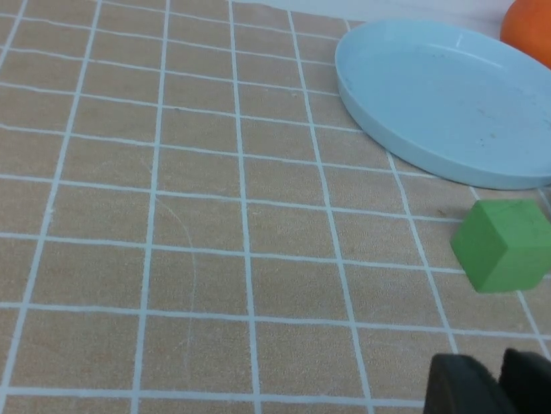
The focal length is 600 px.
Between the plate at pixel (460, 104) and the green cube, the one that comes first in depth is the green cube.
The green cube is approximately 4.6 cm in width.
